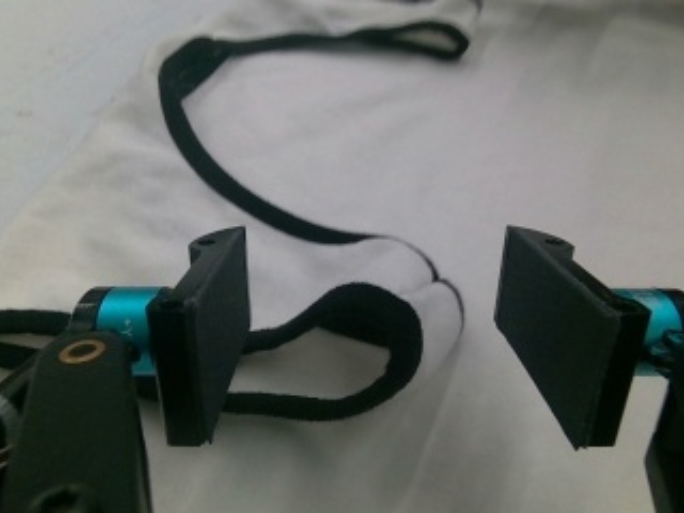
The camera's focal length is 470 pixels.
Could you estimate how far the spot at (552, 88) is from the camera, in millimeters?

247 millimeters.

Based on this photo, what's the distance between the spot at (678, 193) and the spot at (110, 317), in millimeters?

220 millimeters.

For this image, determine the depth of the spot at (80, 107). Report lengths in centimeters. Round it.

22 centimeters.

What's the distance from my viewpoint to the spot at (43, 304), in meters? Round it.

0.15 meters.

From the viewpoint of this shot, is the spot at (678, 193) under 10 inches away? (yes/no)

Yes.

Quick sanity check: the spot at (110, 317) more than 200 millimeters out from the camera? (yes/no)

No.

